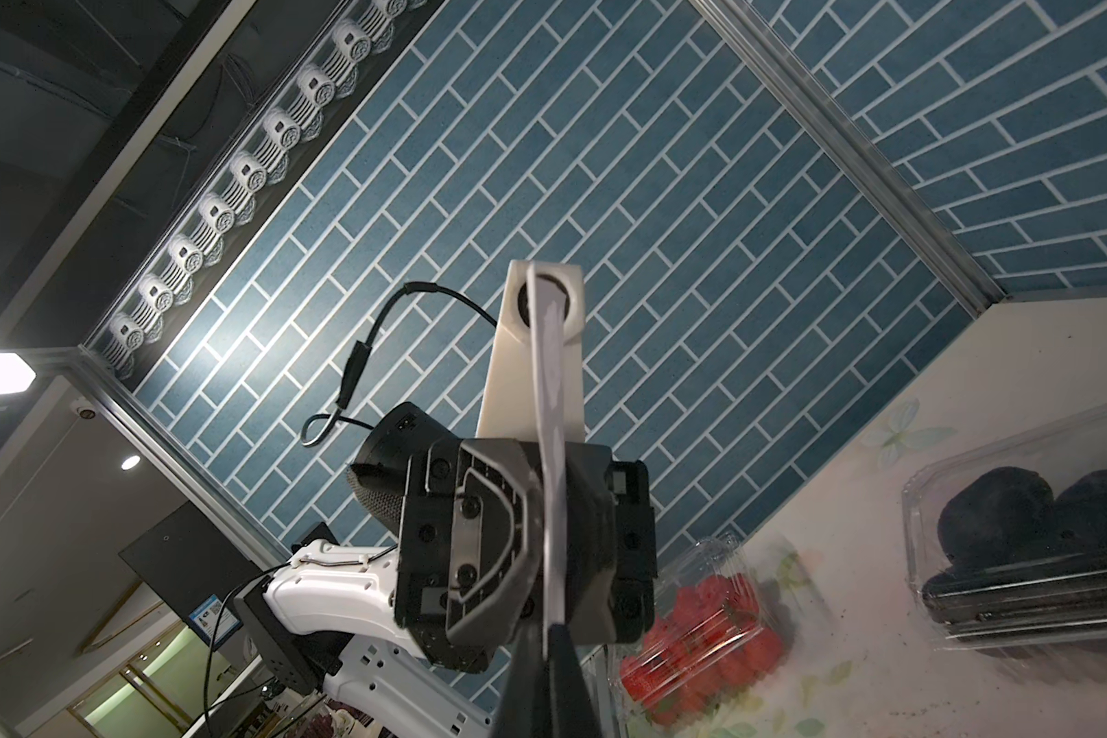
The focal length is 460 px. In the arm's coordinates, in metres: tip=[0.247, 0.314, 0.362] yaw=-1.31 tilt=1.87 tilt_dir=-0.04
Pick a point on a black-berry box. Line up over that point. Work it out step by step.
Black-berry box: pixel (1044, 522)
Going straight down, the gripper lands: below the image
Offset right in the image ~ 0.220 m
Offset up in the image ~ 0.229 m
Image right, in the arm's axes = (cos(yaw), sin(yaw)) = (cos(-1.31), sin(-1.31)) = (0.258, -0.966)
Image up, in the arm's axes = (-sin(yaw), cos(yaw)) = (0.966, 0.258)
Move = offset right * image right + offset up * image up = 0.220 * (0.258, -0.966) + 0.229 * (0.966, 0.258) = (0.278, -0.153) m
Goal = tip + move = (0.247, 0.314) + (0.278, -0.153) = (0.525, 0.161) m
Length of the move = sqrt(0.278**2 + (-0.153)**2) = 0.317 m
Lined up before moving (within 0.02 m)? 0.317 >= 0.02, so no
